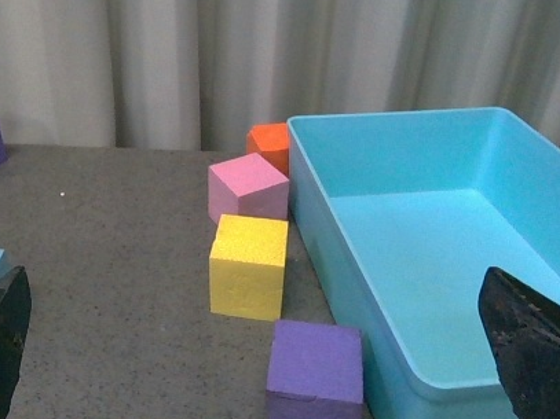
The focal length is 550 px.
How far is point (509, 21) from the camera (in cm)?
61.0
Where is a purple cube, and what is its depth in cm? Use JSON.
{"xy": [315, 366], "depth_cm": 34.9}
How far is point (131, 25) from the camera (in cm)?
67.3
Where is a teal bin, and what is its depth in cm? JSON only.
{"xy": [410, 201], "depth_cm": 60.5}
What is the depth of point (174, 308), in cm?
47.2
